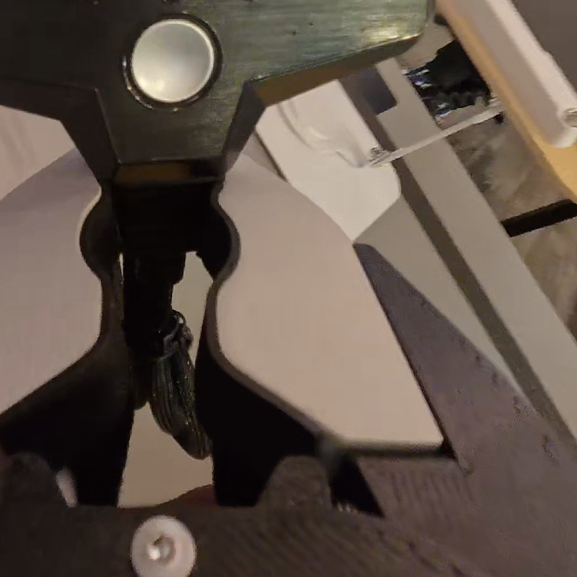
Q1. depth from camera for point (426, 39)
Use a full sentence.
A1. Relative to the camera, point (426, 39) sits at a depth of 3.003m.

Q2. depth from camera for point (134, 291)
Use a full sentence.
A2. Relative to the camera, point (134, 291) sits at a depth of 0.117m.

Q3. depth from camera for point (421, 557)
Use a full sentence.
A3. Relative to the camera, point (421, 557) sits at a depth of 0.059m.

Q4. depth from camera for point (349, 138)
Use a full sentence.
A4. Relative to the camera, point (349, 138) sits at a depth of 0.510m.

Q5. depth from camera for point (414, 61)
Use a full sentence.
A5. Relative to the camera, point (414, 61) sits at a depth of 2.786m.

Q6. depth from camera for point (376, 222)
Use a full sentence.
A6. Relative to the camera, point (376, 222) sits at a depth of 0.511m.

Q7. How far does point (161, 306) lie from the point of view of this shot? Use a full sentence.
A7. Measured from the camera, point (161, 306) is 0.120m away.

